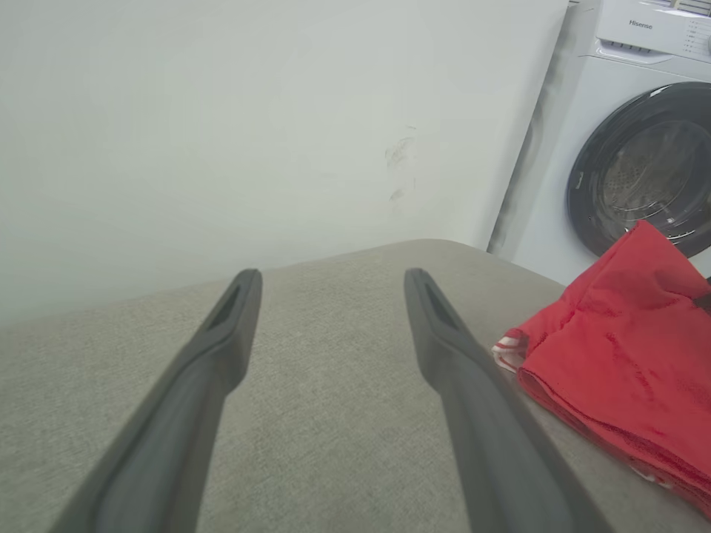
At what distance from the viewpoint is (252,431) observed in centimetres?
22.6

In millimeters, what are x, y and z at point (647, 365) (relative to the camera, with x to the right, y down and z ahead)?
(234, 79, 293)

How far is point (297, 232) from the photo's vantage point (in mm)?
673

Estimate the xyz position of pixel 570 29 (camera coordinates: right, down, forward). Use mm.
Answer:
(544, -600, 889)

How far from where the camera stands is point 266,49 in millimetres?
505

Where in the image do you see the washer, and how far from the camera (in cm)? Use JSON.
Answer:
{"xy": [656, 178], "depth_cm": 96.6}

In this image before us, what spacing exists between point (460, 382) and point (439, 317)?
1.8 cm

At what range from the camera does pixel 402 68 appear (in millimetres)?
674

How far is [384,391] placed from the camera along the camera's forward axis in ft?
0.901

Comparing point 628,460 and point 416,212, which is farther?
point 416,212

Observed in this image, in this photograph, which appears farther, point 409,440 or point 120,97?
point 120,97

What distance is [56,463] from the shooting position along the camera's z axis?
7.35 inches

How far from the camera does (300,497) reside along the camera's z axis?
0.194 metres

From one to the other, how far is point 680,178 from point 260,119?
1.091 metres

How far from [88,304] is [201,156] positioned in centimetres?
25.8

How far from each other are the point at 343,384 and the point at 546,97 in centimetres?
102.8

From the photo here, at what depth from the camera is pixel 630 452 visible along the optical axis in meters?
0.249

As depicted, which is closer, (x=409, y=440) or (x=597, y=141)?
(x=409, y=440)
